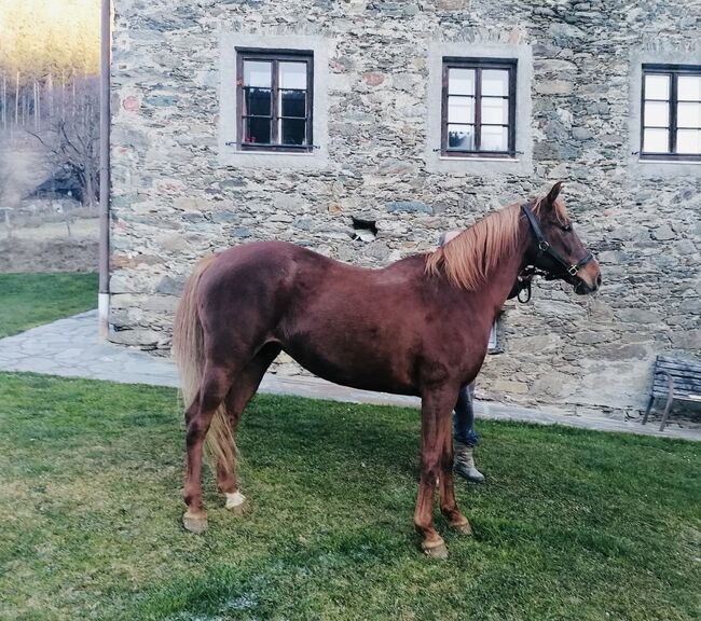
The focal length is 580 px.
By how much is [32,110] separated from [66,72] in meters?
1.70

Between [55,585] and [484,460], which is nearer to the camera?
[55,585]

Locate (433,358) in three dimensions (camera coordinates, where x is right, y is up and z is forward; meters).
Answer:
(0.43, -0.25, 3.04)

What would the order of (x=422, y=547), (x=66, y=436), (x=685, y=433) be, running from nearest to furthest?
(x=422, y=547), (x=66, y=436), (x=685, y=433)

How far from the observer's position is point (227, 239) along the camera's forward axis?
7574mm

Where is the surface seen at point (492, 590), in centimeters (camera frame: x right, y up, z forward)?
(67, -132, 272)

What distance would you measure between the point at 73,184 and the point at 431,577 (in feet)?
63.4

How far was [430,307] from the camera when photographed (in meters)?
3.11

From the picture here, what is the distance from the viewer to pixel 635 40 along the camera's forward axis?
754 centimetres

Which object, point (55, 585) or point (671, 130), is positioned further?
point (671, 130)

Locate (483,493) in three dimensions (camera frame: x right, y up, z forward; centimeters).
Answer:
(90, -123, 389)

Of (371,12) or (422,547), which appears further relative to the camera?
(371,12)

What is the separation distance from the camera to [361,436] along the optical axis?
16.4ft

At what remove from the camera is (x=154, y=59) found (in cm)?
744

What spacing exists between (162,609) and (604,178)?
24.1 feet

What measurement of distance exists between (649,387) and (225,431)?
6.35 meters

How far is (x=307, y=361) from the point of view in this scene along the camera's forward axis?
326 centimetres

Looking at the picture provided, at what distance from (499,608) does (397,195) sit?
578cm

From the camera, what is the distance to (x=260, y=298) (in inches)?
127

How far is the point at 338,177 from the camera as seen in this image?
7.58 m

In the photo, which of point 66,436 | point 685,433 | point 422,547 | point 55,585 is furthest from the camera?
point 685,433

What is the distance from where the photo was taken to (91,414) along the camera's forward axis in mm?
5066

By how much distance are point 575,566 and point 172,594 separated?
201cm
